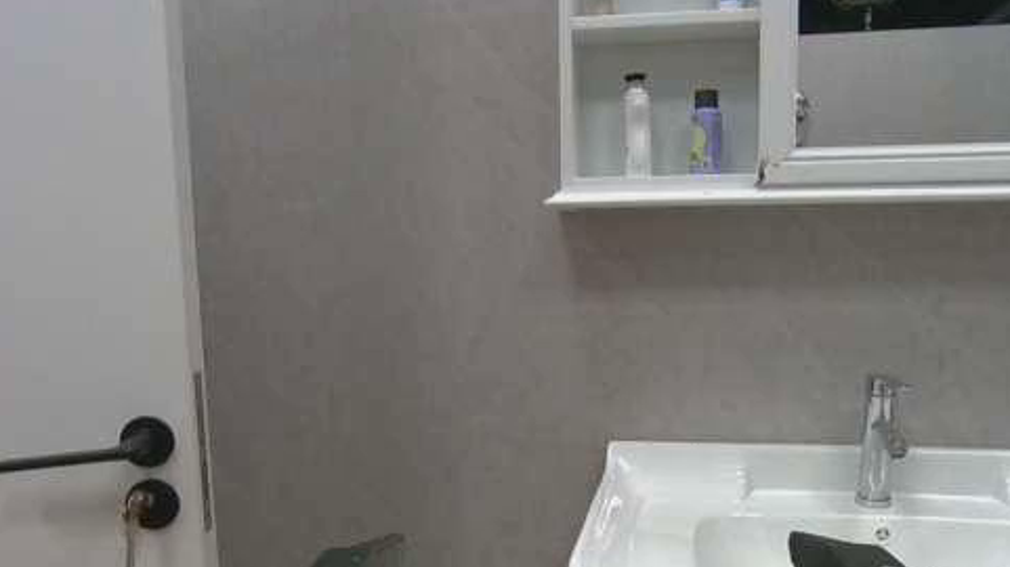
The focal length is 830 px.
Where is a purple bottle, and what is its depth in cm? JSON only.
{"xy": [708, 137], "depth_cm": 112.7}
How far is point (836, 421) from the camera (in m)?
1.23
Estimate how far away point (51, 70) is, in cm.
74.7
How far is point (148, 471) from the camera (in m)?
0.80
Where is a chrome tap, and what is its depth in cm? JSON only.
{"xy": [880, 437], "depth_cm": 113.8}
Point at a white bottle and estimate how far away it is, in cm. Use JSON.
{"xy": [633, 101], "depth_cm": 114.5}
